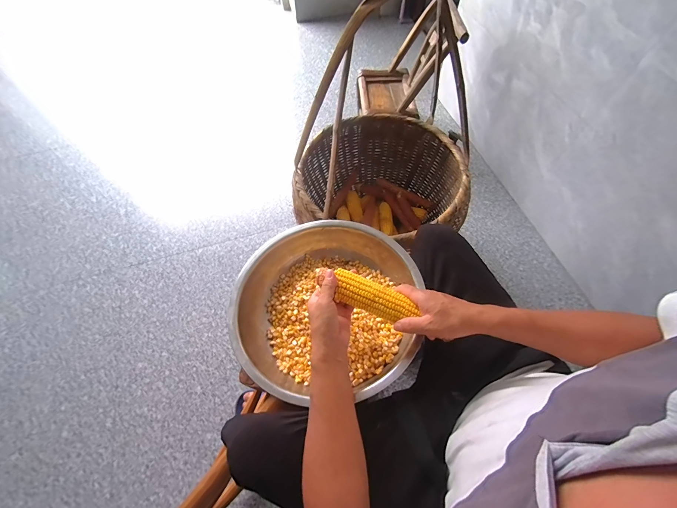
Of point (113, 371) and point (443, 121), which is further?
point (443, 121)

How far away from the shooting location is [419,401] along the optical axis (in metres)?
0.464

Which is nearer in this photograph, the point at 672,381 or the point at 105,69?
the point at 672,381

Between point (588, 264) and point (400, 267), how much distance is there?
736 millimetres

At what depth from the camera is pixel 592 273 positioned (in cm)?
92.2

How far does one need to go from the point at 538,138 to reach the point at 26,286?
6.088 feet

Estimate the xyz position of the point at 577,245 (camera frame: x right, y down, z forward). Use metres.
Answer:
(0.775, -0.028, 0.944)

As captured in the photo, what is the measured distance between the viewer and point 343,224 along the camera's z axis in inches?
25.66

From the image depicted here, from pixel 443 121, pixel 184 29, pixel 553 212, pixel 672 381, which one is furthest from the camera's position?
pixel 184 29

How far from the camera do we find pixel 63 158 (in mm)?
1337

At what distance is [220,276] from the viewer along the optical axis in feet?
3.497

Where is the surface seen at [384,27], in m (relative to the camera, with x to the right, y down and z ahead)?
(0.258, -1.268, 1.629)

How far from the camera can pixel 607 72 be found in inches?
28.33

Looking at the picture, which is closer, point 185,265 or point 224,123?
point 185,265

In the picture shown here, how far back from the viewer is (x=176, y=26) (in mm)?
1834

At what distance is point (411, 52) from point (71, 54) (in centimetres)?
212.3

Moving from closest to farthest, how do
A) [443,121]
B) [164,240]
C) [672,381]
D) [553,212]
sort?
[672,381]
[553,212]
[164,240]
[443,121]

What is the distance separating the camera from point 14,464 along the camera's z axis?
808 mm

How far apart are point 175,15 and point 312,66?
1.085m

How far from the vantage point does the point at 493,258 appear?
3.484 ft

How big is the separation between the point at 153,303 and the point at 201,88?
127.5 cm

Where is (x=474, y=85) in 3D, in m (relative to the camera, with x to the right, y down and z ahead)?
(0.538, -0.665, 1.148)

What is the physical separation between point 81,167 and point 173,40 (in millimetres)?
1050
